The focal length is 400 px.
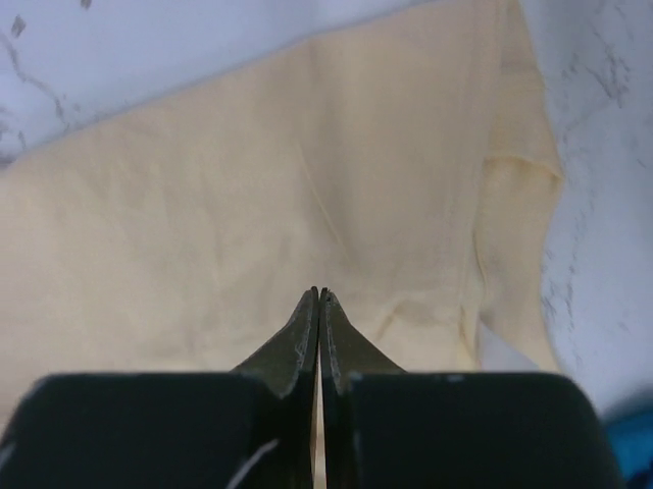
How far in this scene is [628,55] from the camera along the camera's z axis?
15.3 centimetres

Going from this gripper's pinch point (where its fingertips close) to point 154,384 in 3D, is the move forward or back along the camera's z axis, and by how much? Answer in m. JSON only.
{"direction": "back", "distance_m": 0.115}

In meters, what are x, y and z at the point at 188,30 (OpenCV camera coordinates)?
(-0.051, -0.080, 0.147)

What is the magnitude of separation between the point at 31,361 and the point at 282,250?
128 millimetres

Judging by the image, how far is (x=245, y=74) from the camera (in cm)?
15.1

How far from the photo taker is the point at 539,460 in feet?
0.096

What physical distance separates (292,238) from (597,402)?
0.171 meters

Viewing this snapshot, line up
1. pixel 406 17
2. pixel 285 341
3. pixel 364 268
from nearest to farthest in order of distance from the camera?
pixel 285 341 < pixel 406 17 < pixel 364 268

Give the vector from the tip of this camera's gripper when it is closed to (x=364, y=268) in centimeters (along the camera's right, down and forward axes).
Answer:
(1.9, -1.1, 2.4)

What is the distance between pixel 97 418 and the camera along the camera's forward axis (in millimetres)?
32

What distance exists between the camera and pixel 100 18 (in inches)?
5.71

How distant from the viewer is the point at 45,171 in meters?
0.159

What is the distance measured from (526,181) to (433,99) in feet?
0.173

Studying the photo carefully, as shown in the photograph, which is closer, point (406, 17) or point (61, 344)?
point (406, 17)

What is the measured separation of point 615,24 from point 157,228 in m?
0.196

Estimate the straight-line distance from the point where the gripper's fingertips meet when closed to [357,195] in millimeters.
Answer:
47

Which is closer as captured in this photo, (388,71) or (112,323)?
(388,71)

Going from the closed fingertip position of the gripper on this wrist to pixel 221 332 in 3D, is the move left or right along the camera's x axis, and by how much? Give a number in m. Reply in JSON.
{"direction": "left", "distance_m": 0.044}

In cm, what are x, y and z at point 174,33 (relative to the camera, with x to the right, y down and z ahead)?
(-5.6, -7.9, 14.7)

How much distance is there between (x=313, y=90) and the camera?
0.153m

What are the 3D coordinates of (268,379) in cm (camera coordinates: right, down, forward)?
(-1.0, 2.4, 7.2)

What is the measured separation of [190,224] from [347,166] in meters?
0.069

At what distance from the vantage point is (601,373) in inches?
7.51

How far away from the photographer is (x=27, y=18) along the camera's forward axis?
0.474 ft

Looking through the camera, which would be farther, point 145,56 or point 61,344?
point 61,344

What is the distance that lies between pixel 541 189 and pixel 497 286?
0.045 metres

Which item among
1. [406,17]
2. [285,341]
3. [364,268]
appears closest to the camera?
[285,341]
